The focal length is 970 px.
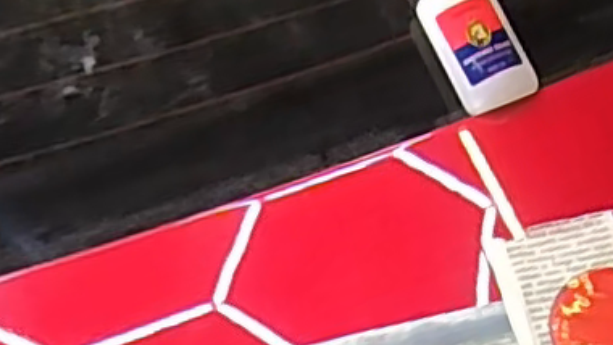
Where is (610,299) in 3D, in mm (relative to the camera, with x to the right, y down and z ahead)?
(122, 51, 374)

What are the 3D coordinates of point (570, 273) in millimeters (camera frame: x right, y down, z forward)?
(108, 41, 386)

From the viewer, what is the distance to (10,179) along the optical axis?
1.476 ft

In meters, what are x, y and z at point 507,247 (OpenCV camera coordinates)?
(0.084, 0.031, 0.397)

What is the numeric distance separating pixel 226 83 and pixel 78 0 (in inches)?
3.14

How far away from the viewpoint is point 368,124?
1.519ft

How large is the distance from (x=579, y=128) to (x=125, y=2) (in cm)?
210.1

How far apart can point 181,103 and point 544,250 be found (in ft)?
0.59

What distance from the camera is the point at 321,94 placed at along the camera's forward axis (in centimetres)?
46.9

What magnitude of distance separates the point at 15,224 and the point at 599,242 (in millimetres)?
254

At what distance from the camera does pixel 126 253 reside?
423 millimetres

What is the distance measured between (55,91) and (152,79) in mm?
43

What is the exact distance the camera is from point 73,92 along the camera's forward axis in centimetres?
46.1

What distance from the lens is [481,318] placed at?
0.38 m

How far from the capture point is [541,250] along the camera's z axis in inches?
15.59

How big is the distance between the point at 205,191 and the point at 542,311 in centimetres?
16.5

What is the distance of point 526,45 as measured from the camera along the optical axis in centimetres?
46.7

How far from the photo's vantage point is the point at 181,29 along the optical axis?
47.7 centimetres
